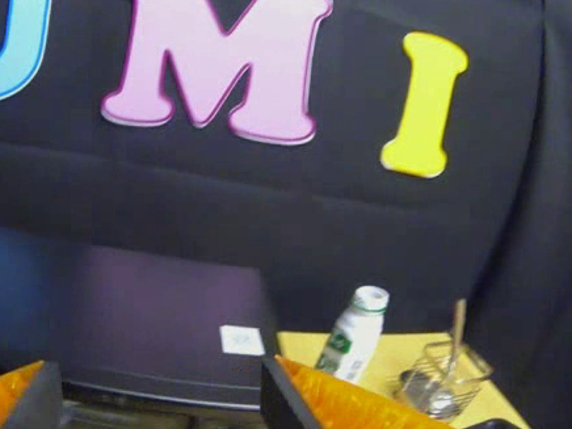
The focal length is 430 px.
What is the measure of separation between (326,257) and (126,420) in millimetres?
600

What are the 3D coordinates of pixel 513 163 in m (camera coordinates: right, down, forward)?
(0.545, -0.121, 0.903)

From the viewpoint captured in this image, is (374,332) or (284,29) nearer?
(374,332)

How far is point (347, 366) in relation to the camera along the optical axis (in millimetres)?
484

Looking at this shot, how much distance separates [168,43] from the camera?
590 mm

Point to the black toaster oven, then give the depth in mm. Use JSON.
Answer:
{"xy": [70, 343], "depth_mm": 243}

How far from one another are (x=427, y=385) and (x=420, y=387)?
0.011 metres

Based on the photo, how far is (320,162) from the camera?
73.3 centimetres

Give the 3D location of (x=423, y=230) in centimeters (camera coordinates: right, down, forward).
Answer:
(28.5, 3.9, 85.6)

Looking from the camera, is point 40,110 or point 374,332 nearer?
point 374,332

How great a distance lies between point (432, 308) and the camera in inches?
37.01

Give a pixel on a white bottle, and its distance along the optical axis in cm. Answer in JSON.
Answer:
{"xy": [356, 333], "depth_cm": 47.8}

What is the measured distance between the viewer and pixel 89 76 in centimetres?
57.0

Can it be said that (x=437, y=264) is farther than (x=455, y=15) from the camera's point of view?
Yes

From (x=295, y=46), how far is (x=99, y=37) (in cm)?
31.5

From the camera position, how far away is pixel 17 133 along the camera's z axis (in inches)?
21.95

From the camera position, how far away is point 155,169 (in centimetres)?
64.6

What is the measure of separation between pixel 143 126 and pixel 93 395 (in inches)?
20.03

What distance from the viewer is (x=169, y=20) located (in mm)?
579

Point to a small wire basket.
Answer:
(444, 378)
